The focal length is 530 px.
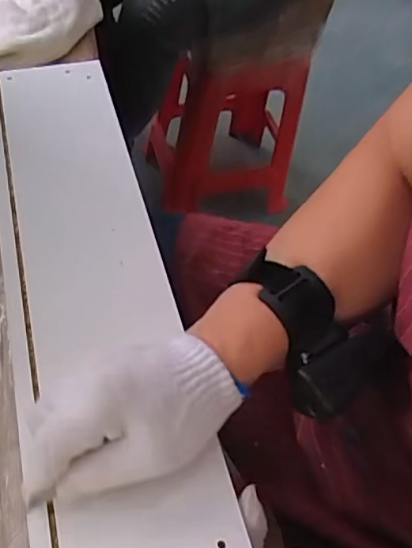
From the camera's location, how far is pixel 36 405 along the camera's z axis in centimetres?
28.9

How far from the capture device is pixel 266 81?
1570 millimetres

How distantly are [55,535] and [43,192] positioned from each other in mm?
310

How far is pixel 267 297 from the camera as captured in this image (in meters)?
0.334

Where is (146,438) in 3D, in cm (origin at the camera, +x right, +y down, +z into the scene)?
(-3.2, 9.1, 27.7)

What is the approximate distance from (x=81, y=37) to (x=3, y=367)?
467 mm

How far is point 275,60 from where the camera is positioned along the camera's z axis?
1.503 m

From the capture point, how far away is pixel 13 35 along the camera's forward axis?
63.7cm

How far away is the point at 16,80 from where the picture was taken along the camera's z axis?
0.608 meters

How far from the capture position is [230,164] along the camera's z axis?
2.219 metres

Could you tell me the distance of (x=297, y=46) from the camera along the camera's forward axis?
58.51 inches

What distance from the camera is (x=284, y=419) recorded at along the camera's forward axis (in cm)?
48.3

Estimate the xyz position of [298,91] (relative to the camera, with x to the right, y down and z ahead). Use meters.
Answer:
(0.226, -0.469, 1.625)

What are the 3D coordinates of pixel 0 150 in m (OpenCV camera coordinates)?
(-0.208, -0.121, 0.531)
